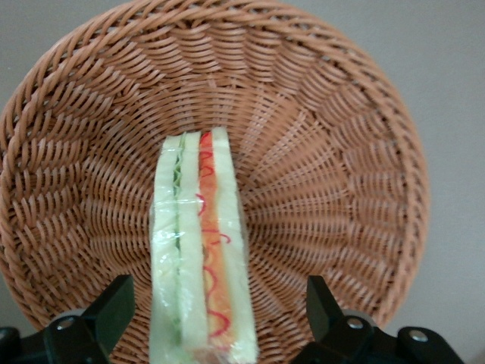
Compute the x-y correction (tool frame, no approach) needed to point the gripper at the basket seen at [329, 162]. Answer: Just 0.078 m to the right and 0.059 m up.
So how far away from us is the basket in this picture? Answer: Its depth is about 0.229 m.
